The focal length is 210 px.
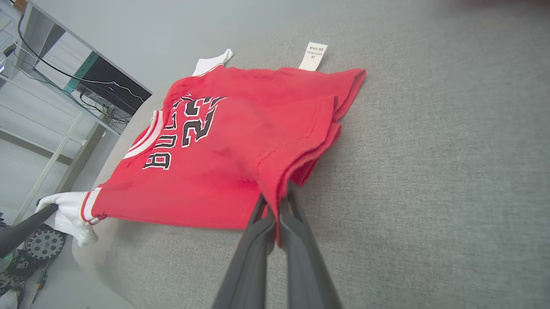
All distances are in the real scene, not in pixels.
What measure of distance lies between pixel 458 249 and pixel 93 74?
1692 mm

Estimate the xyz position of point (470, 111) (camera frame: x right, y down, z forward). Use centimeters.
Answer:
(12.9, -2.7, 13.5)

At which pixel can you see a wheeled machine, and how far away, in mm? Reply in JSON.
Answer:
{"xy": [45, 243], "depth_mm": 1208}

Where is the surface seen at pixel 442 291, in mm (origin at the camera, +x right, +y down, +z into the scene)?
(89, 73, 108)

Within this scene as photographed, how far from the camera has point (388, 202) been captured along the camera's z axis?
0.139 metres

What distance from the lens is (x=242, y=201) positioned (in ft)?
0.590

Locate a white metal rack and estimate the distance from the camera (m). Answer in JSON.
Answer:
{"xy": [57, 152], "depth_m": 1.673}

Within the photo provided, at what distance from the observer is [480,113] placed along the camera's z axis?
132 millimetres

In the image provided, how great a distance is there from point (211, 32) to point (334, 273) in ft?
2.629

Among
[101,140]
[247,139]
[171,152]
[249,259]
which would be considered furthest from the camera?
[101,140]

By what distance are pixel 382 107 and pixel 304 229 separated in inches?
5.57

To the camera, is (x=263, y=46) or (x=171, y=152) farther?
(x=263, y=46)

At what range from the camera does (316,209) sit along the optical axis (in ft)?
0.538

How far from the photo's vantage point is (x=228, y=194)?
0.191 metres

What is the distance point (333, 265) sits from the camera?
143mm

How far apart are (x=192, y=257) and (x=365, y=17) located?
33.1 centimetres

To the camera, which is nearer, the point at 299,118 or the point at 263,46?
the point at 299,118

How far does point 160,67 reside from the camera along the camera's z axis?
90.4cm

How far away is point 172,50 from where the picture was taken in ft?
2.664
